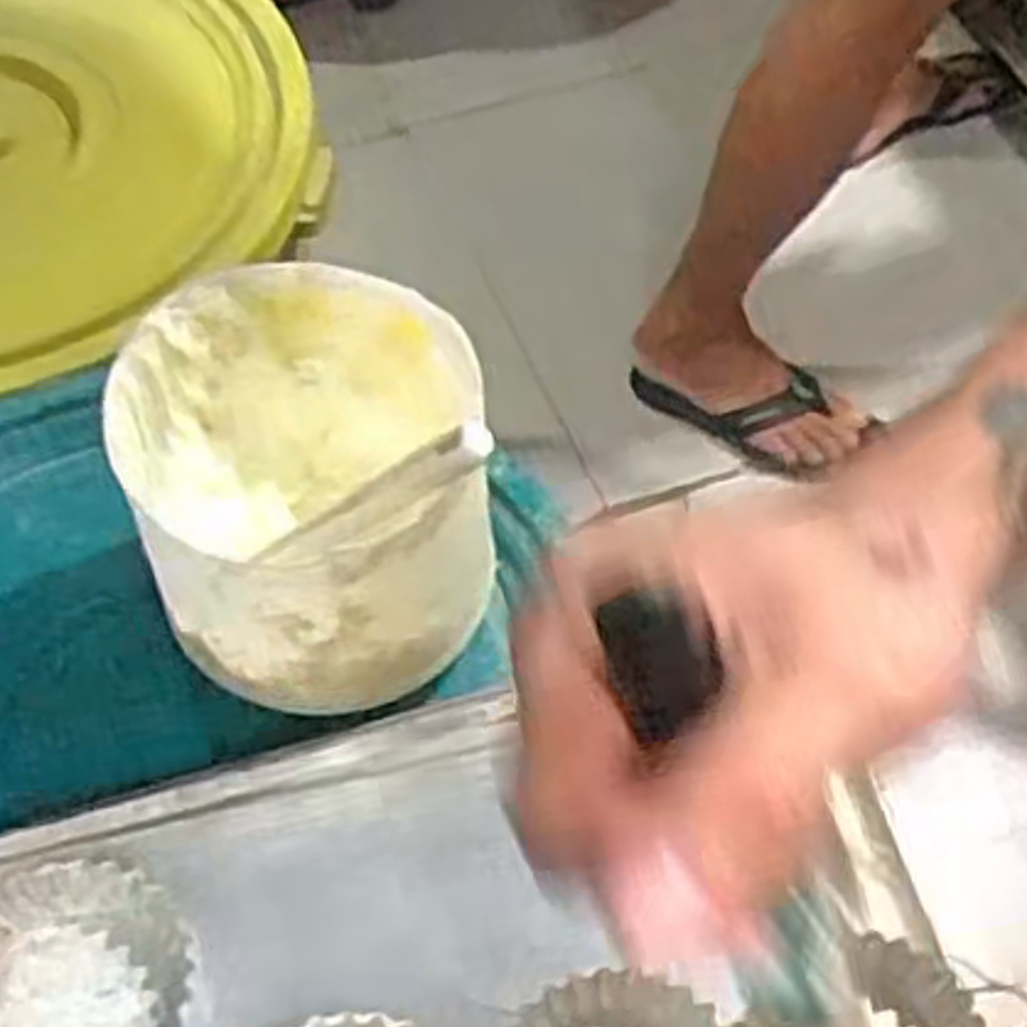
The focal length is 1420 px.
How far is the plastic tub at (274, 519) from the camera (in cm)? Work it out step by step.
Edge pixels: (297, 262), (297, 715)
True span ≈ 20.9 cm
Apparent span = 715 - 262 = 453 px
Depth = focal length · true span / apparent span = 1420 · 20.9 / 453 = 65.5 cm
